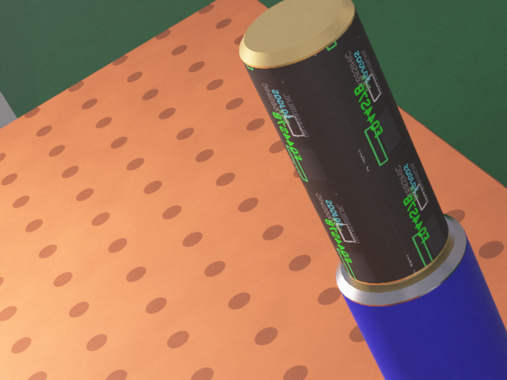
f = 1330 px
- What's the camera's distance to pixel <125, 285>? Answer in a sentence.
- Pixel <125, 285> sits 115.7 cm from the camera.
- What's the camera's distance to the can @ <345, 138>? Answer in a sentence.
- The can @ <345, 138> sits 56.6 cm from the camera.
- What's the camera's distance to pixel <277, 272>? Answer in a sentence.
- Pixel <277, 272> sits 108.1 cm from the camera.
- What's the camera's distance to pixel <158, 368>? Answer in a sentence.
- Pixel <158, 368> sits 104.6 cm from the camera.
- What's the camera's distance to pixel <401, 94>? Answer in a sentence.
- Pixel <401, 94> sits 260.7 cm from the camera.
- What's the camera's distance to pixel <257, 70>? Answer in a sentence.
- Pixel <257, 70> sits 55.5 cm from the camera.
